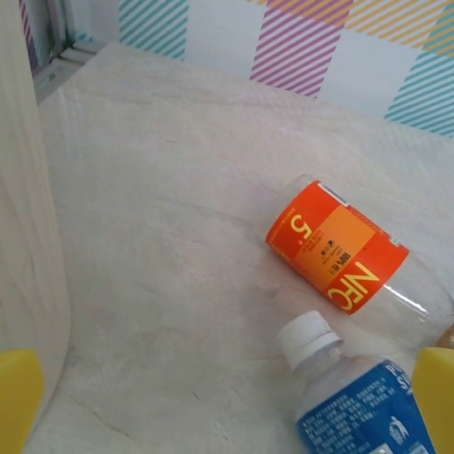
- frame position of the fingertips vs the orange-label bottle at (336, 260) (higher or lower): Lower
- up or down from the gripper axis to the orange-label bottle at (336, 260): Down
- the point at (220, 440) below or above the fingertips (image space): Below
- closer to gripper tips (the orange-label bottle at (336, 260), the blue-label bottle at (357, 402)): The blue-label bottle
